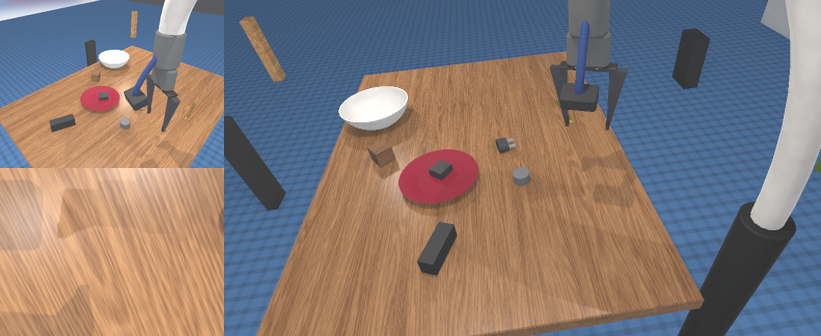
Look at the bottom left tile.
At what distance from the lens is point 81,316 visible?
0.25 m

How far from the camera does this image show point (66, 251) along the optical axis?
0.23 m

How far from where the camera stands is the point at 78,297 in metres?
0.24

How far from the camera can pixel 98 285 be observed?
0.24 m

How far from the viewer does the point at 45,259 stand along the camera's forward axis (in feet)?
0.76
